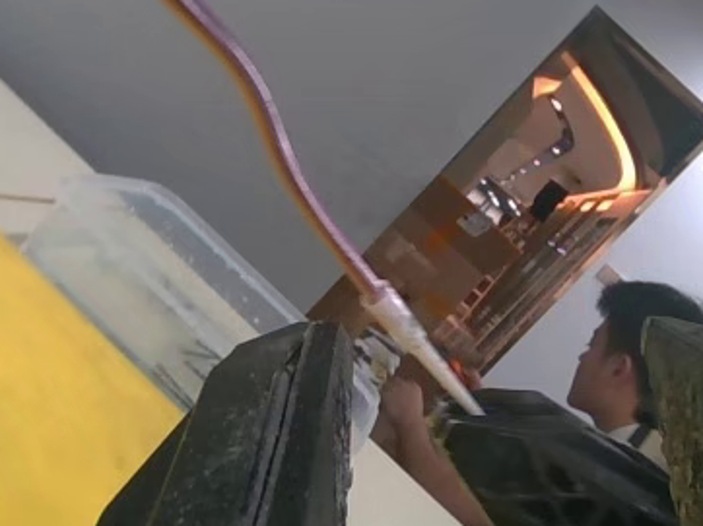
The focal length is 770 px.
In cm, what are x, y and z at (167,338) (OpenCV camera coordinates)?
(-10.0, 4.2, 43.1)

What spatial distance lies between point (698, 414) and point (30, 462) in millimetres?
248

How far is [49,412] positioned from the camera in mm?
306

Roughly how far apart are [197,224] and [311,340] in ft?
1.484

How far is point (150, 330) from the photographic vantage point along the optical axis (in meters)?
0.427

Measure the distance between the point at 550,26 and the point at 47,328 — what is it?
0.814m

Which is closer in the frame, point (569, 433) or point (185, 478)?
point (185, 478)

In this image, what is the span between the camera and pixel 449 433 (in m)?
0.142

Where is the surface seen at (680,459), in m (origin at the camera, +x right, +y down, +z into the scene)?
(0.039, 0.023, 0.086)

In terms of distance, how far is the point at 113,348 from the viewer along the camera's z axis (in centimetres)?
39.0

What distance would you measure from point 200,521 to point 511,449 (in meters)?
0.094

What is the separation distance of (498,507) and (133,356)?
11.42 inches

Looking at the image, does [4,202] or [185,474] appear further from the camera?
[4,202]

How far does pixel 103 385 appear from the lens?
0.356 metres

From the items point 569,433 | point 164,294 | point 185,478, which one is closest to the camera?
point 185,478

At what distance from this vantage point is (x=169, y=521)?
0.203ft

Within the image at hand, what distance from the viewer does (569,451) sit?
148mm

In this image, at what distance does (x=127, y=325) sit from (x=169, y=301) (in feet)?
0.097

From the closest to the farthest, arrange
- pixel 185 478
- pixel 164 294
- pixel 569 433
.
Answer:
pixel 185 478
pixel 569 433
pixel 164 294

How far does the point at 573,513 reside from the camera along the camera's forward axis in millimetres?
153

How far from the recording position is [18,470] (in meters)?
0.264

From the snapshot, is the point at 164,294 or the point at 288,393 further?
the point at 164,294

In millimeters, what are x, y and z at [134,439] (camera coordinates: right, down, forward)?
(-92, 76, 337)
